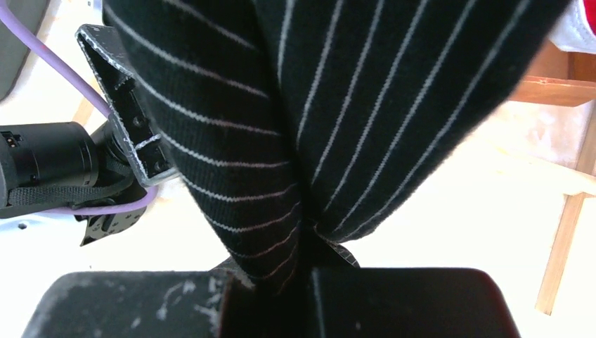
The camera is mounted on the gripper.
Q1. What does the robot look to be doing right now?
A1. It seems to be handling a piece of fabric, maybe folding it or moving it.

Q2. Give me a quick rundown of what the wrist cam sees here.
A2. Dark fabric fills the upper middle of the view and narrows down to the black gripper at the bottom edge. Some black hardware with a purple cable is on the left, over a bright, washed-out surface. Wooden pieces and a bit of red and white show on the right.

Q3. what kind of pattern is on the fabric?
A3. Thin pale stripes

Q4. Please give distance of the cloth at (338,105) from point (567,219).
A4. Roughly 15.5 inches.

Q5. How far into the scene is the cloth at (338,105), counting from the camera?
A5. Roughly 2.1 inches.

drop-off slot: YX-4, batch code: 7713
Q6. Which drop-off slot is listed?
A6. The drop-off slot is YX-4.

